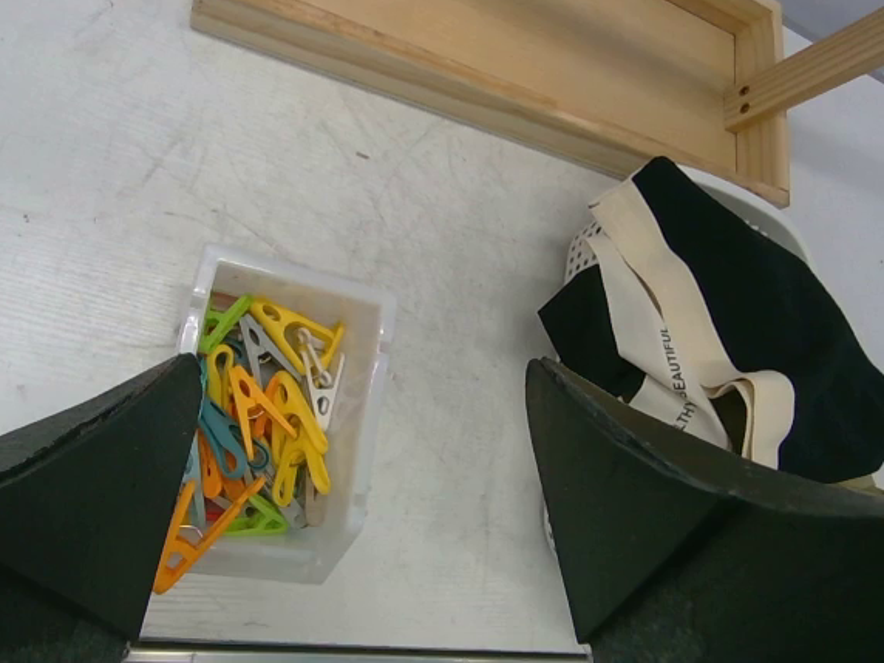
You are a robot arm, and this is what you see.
<question>Does dragging the white basket at pixel <302, 555> rightward take it away from the middle of the image?</question>
<answer>no</answer>
<question>Tapping the orange clip at pixel <195, 550> on its right edge sends it which way, away from the centre or toward the centre of the image?</question>
<answer>away from the centre</answer>
